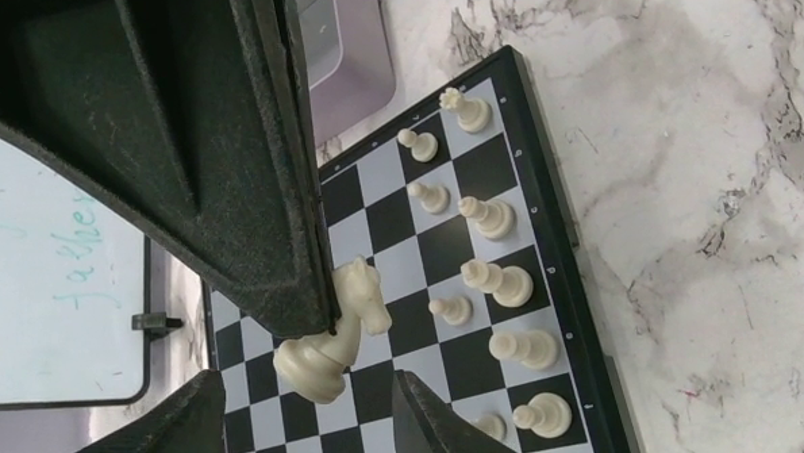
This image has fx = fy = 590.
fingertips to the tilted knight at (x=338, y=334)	1.0 in
